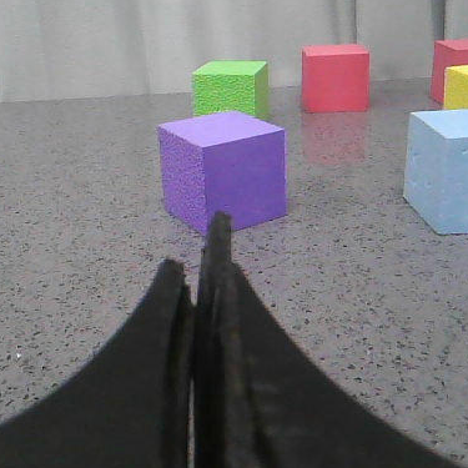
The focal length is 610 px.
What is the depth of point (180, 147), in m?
0.376
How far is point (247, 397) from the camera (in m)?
0.069
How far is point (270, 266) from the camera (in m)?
0.337
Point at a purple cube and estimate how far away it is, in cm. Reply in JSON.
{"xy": [222, 160], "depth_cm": 36.1}
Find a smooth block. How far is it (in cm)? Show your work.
Location: (333, 69)
Edges: (302, 78), (368, 78)
Size in the image = 368 - 302 = 66 px
True size ~ 6.6 cm
Distance = focal length * true size / size in the image = 610 * 6.6 / 66 = 61.0 cm
